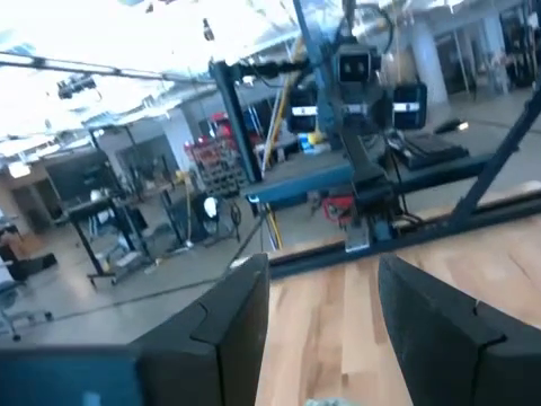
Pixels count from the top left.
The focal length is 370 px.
[request] For the surface at column 320, row 309 and the surface at column 176, row 60, which is farther from the camera?
[reply] That would be the surface at column 176, row 60.
[request] Distance, the surface at column 38, row 18 to the surface at column 320, row 309? (in inches)
[reply] Around 169.1 inches.
[request] camera to the surface at column 339, row 282 distance pls
(in inches)
[reply] 24.9 inches from the camera.
[request] From the camera, how far is the surface at column 72, row 324? (in inches)
[reply] It's roughly 128.9 inches from the lens.
[request] What's the distance from my viewpoint to the surface at column 378, row 355? (in inches)
[reply] It's about 16.8 inches away.
[request] Depth to the surface at column 38, row 18, please. (in inches)
[reply] Roughly 143.0 inches from the viewpoint.
[request] does the surface at column 360, row 291 sit further than 50 inches away from the lens
[reply] Nope
[request] What distance is there between the surface at column 176, row 60 and the surface at column 360, row 291? (in inches)
[reply] Approximately 152.1 inches.
